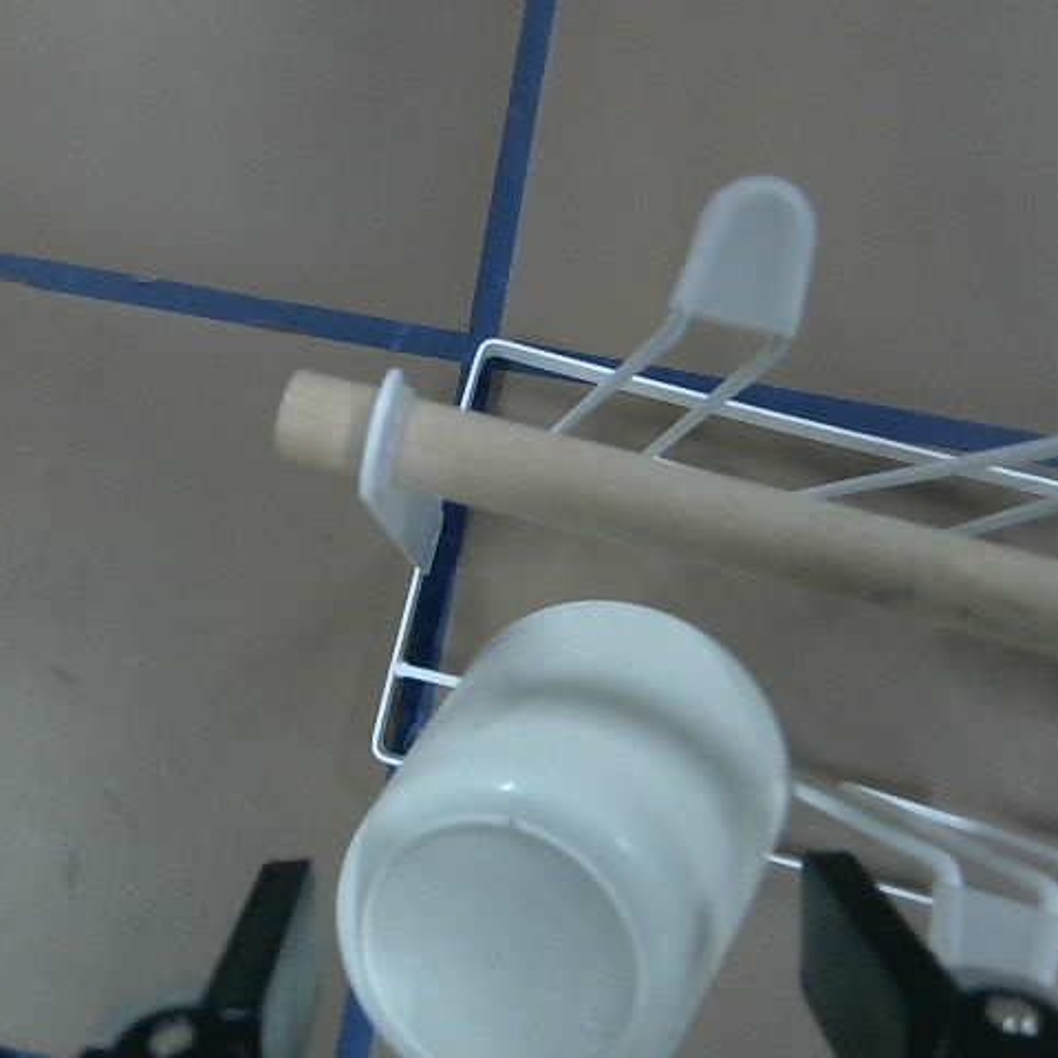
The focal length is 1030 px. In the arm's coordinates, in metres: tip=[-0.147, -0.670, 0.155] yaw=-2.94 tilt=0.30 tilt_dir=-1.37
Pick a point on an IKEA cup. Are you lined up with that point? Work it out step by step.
IKEA cup: at (583, 774)
Going straight down, the gripper lands at: (553, 898)
Error right in the image: about 0.006 m
Error up in the image: about 0.019 m
Image right, in the arm's axes = (cos(yaw), sin(yaw)) = (cos(-2.94), sin(-2.94)) = (-0.980, -0.200)
Image up, in the arm's axes = (-sin(yaw), cos(yaw)) = (0.200, -0.980)
Move = error right * image right + error up * image up = 0.006 * (-0.980, -0.200) + 0.019 * (0.200, -0.980) = (-0.002, -0.020) m
Goal = tip + move = (-0.147, -0.670) + (-0.002, -0.020) = (-0.149, -0.690) m
Distance to move = sqrt((-0.002)^2 + (-0.020)^2) = 0.02010 m
Lined up (within 0.02 m)? 0.02010 >= 0.02, so no
